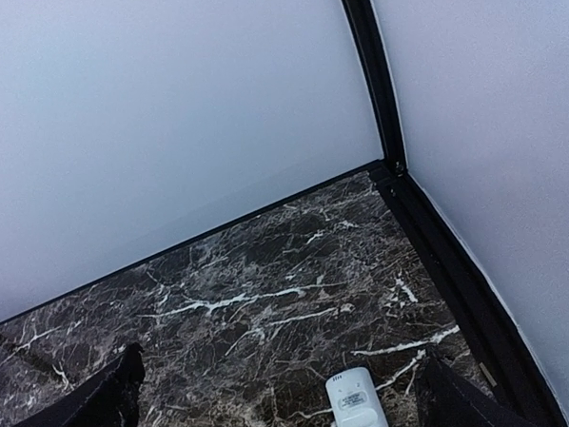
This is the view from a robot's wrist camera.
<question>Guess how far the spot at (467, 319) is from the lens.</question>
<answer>0.298 m from the camera.</answer>
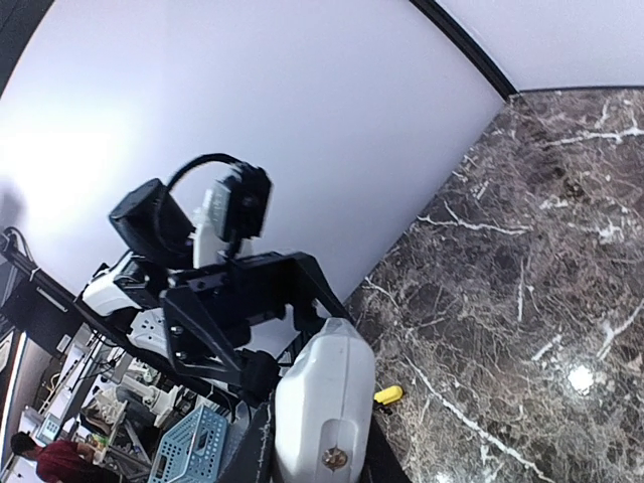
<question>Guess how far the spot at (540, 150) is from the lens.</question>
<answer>0.446 m from the camera.</answer>
